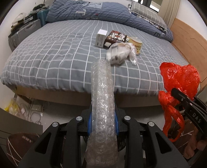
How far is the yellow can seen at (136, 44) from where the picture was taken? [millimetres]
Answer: 303 mm
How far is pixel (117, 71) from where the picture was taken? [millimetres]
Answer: 262 mm
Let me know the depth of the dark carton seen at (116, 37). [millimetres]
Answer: 330 mm
